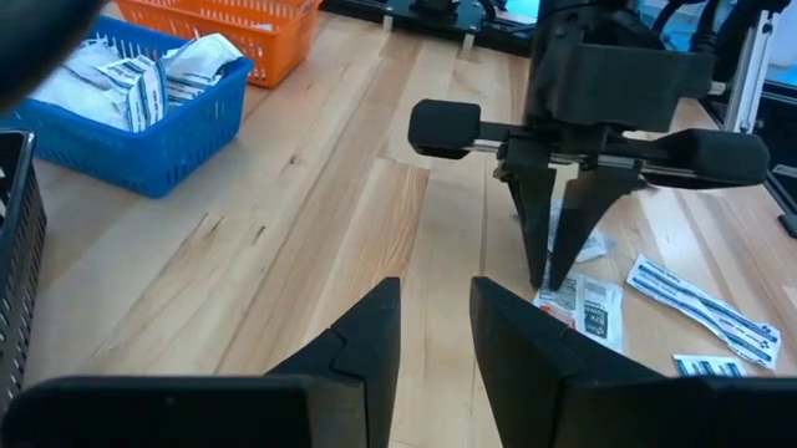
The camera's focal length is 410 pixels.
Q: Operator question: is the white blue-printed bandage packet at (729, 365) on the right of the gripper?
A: yes
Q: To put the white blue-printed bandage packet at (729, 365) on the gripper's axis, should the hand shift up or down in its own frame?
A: down
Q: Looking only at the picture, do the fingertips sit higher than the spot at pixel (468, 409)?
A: yes
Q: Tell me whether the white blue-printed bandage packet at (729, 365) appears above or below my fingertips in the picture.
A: below
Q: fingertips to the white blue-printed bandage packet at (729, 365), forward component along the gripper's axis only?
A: 0.101 m
